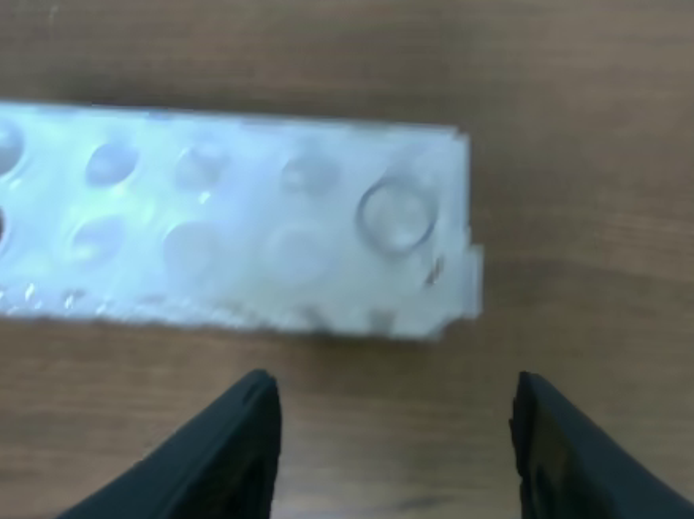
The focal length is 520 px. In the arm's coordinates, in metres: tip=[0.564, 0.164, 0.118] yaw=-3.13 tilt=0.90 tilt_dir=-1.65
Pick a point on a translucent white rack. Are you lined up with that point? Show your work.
Translucent white rack: pixel (246, 222)
Where the gripper would land if lowered vertically: (389, 398)
Error right in the picture ~ -0.042 m
Error up in the picture ~ 0.046 m
Picture right, in the arm's axes = (cos(yaw), sin(yaw)) = (cos(-3.13), sin(-3.13)) = (-1.000, -0.012)
Picture up, in the arm's axes = (-sin(yaw), cos(yaw)) = (0.012, -1.000)
Move = error right * picture right + error up * picture up = -0.042 * (-1.000, -0.012) + 0.046 * (0.012, -1.000) = (0.043, -0.045) m
Goal = tip + move = (0.564, 0.164) + (0.043, -0.045) = (0.607, 0.119) m
Length of the move = sqrt(0.043**2 + (-0.045)**2) = 0.062 m
Lined up (within 0.02 m)? 0.062 >= 0.02, so no
